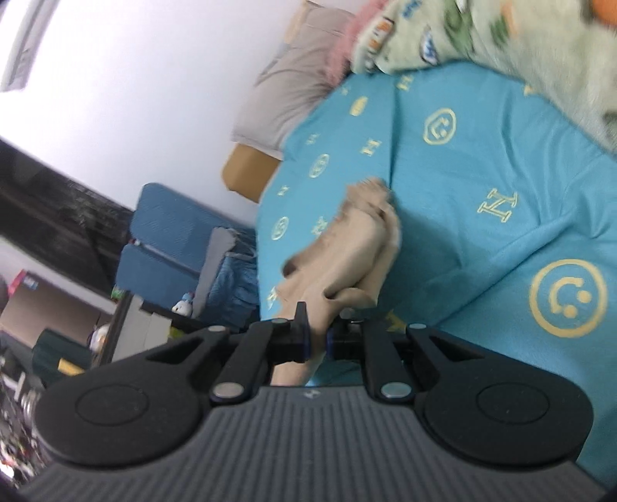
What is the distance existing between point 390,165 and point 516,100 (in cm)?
24.9

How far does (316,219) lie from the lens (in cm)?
65.3

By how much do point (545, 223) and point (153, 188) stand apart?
1.608 meters

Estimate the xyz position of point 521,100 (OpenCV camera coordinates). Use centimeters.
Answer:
(26.4, -18.3, 26.1)

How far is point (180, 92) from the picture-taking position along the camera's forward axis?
3.489 feet

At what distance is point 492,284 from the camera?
232mm

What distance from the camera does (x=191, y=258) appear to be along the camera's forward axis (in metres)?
1.559

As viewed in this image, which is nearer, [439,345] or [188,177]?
[439,345]

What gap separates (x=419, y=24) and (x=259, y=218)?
2.786 ft

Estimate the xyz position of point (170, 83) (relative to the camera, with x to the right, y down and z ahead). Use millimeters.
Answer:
(-644, -723, 1025)

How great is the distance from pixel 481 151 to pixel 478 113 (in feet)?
0.238

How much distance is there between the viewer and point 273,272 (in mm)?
758

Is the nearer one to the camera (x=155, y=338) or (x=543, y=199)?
(x=543, y=199)

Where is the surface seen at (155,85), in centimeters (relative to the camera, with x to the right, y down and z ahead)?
(-72.2, -72.5, 101.7)

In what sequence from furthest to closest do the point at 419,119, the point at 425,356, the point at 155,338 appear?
the point at 155,338 → the point at 419,119 → the point at 425,356

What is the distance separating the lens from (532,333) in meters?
0.178

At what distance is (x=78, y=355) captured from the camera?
734mm

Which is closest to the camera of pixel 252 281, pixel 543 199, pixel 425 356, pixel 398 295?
pixel 425 356

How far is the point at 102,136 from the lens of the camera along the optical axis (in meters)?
1.125

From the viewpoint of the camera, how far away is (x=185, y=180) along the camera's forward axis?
4.458 feet

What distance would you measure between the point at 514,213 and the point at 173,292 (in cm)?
180.6

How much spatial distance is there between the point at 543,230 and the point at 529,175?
0.286 feet

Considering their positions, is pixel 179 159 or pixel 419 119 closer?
pixel 419 119
